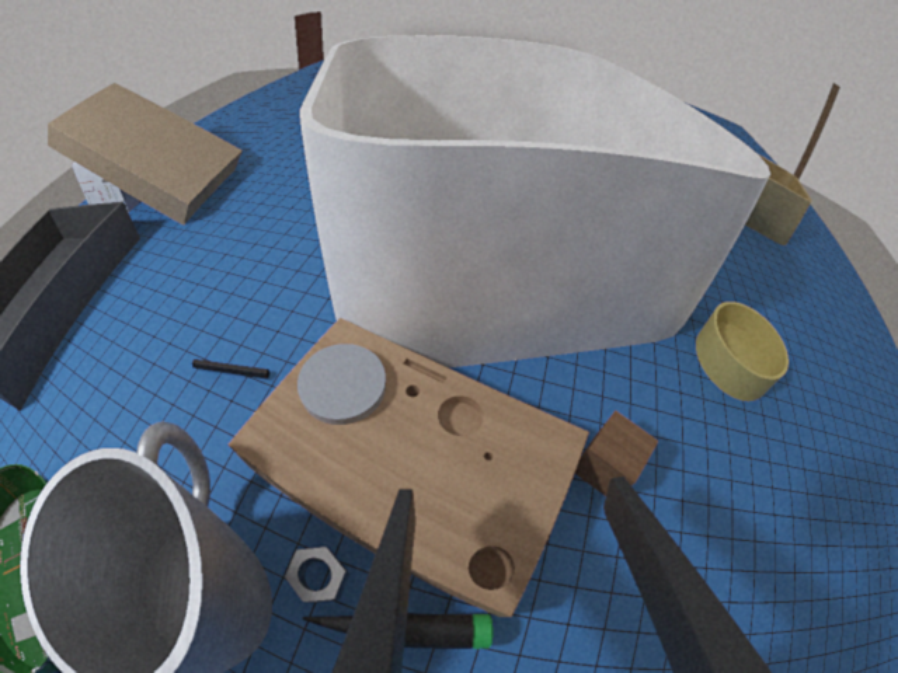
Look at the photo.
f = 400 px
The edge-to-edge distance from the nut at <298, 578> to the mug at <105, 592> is 0.01 metres.
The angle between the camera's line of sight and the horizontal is 50°.
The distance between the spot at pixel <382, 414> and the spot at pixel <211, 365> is 0.13 metres.
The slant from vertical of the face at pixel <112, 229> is 0°.
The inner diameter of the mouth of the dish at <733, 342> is 0.07 metres.
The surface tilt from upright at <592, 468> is 0°.
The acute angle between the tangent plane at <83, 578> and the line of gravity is 4°.
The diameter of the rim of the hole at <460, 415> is 0.02 metres.
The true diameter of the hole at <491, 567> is 0.02 metres.
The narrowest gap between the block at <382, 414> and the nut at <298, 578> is 0.01 metres.
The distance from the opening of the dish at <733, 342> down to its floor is 0.02 metres.
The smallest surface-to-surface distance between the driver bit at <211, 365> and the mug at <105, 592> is 0.07 metres.
